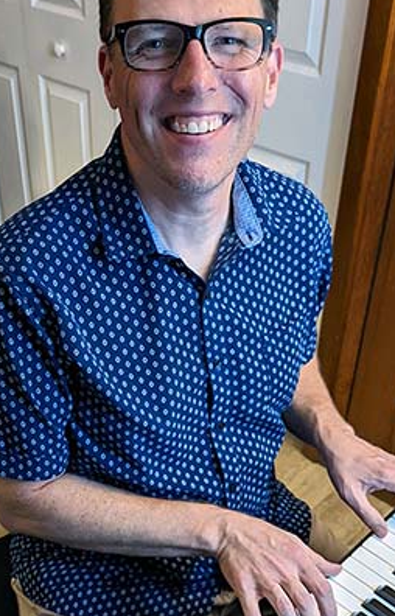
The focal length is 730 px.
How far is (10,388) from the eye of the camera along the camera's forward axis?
813 millimetres

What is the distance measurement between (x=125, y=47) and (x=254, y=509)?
645mm

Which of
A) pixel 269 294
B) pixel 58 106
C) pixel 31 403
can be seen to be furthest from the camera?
pixel 58 106

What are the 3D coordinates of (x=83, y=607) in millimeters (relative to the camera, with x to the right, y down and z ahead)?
(-149, 388, 933)

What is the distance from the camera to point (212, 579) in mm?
963

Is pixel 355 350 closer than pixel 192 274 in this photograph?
No

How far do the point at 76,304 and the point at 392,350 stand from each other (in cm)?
115

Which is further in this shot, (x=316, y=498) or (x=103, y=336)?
(x=316, y=498)

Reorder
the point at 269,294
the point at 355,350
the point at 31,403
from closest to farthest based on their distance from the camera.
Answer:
the point at 31,403 → the point at 269,294 → the point at 355,350

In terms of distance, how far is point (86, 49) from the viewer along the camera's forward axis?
84.3 inches

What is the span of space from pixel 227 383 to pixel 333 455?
0.21 metres

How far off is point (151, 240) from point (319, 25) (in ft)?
3.10

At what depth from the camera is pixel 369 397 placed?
1886mm

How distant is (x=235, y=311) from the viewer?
3.08ft

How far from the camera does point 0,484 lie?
34.5 inches

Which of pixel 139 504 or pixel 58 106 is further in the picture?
pixel 58 106

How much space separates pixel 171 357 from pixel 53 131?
1.71 metres

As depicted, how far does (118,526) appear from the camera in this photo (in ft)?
2.83

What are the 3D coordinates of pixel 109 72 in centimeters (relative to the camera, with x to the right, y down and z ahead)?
(-10, -28, 89)

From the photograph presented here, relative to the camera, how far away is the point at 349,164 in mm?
1628

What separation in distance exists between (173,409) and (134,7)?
45cm

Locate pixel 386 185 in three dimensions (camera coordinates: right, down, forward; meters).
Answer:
(0.42, -0.27, 1.62)

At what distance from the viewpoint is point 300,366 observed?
43.2 inches
